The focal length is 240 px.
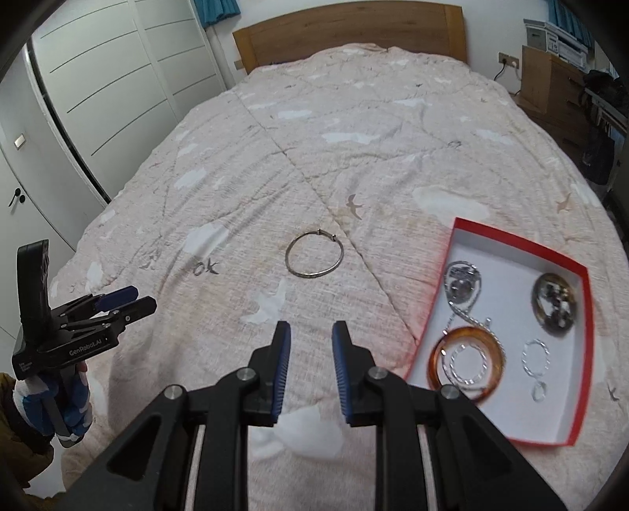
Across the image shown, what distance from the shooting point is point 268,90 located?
34.39 inches

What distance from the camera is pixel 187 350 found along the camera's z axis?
0.246 metres

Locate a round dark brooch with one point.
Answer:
[554, 302]

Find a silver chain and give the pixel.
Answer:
[464,313]

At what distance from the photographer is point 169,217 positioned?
16.60 inches

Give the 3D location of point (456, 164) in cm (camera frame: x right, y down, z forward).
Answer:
(24.8, -17.1, 33.4)

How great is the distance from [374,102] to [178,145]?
2.326 ft

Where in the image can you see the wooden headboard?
[350, 31]

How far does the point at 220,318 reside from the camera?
0.261m

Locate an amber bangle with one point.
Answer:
[468, 364]

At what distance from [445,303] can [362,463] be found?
0.561 ft

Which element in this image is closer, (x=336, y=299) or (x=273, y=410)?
(x=273, y=410)

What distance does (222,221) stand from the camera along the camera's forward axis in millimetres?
360

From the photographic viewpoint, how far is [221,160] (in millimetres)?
505

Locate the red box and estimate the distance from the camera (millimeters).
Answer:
[515, 239], 200 millimeters

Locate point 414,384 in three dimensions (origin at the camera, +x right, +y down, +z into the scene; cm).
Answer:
(9.1, 10.6, 18.1)

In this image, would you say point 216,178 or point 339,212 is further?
point 216,178

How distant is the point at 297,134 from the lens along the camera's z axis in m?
0.506

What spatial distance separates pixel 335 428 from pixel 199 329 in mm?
188

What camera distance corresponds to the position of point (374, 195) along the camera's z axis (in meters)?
0.319

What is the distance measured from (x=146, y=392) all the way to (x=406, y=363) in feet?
1.013
